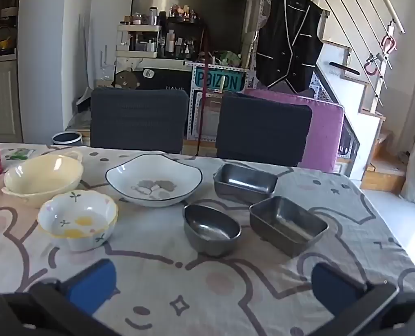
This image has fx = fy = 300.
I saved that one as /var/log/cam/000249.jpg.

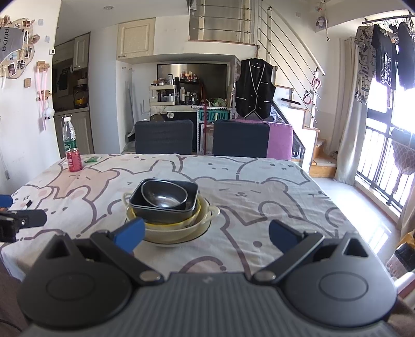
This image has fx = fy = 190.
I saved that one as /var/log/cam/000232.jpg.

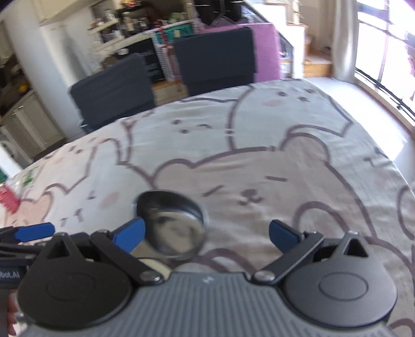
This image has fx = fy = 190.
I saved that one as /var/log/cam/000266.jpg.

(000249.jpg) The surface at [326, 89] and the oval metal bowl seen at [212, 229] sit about 199.4 centimetres from each other.
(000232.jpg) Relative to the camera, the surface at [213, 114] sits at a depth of 220.0 centimetres.
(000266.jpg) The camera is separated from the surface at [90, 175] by 40.3 centimetres.
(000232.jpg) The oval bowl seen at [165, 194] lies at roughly 42.2 centimetres from the camera.
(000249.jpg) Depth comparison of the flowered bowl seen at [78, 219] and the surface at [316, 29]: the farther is the surface at [316, 29].
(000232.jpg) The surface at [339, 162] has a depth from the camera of 239.6 centimetres.
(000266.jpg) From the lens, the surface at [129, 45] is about 145.3 centimetres away.
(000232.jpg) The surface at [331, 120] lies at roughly 259.8 centimetres from the camera.
